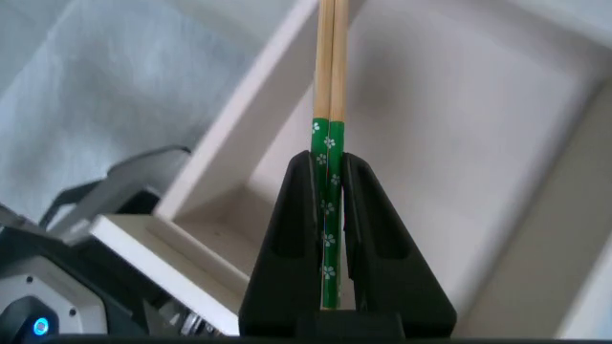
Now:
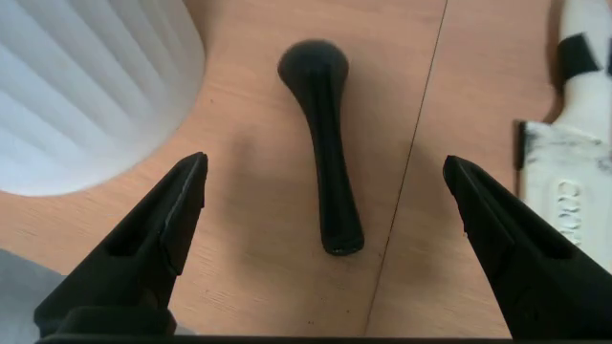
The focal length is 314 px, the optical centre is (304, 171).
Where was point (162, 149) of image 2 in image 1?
out of view
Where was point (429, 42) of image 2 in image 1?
out of view
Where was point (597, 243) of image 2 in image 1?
out of view
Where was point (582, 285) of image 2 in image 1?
on the gripper
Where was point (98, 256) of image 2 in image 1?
on the gripper
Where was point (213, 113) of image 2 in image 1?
out of view
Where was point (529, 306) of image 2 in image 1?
on the gripper
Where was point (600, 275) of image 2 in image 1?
on the gripper
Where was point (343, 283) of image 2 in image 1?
out of view
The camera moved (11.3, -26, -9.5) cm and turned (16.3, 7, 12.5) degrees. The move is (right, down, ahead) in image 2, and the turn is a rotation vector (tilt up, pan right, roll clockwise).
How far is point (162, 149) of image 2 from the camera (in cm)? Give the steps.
In image 1: out of view, so can't triangulate
Estimated depth ~ 21.1 cm
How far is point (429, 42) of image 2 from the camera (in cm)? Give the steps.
In image 1: out of view, so can't triangulate
Estimated depth ~ 23.0 cm
